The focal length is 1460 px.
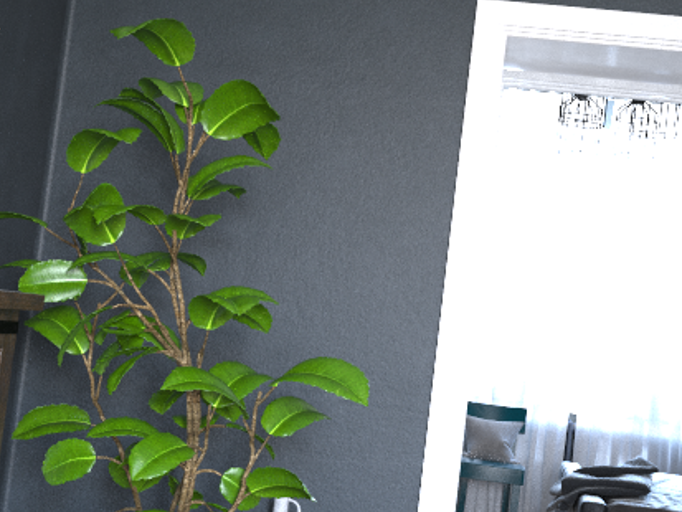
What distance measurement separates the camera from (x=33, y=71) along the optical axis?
462cm

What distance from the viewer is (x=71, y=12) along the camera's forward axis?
4892 millimetres

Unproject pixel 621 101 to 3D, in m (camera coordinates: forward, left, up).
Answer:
(9.20, -1.75, 0.97)

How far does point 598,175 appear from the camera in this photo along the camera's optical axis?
379 inches

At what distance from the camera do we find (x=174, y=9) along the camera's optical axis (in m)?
4.86

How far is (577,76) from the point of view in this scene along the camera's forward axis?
5617 mm

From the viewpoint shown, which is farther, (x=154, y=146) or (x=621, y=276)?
(x=621, y=276)

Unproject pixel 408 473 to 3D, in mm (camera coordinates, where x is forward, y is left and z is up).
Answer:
(4695, -214, -690)

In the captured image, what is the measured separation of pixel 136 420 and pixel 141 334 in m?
0.22

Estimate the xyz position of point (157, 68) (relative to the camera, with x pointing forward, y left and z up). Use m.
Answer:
(4.85, 0.61, 0.63)

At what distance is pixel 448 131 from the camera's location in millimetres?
4740

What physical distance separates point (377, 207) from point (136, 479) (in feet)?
5.22

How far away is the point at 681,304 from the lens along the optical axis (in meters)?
9.08

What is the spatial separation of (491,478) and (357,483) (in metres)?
3.95

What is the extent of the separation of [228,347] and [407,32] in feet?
3.88

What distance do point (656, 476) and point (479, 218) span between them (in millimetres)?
3090

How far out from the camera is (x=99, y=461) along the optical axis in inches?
189

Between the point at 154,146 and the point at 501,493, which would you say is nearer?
the point at 154,146

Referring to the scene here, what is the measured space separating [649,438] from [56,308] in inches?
226

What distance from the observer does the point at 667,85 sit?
5579 mm
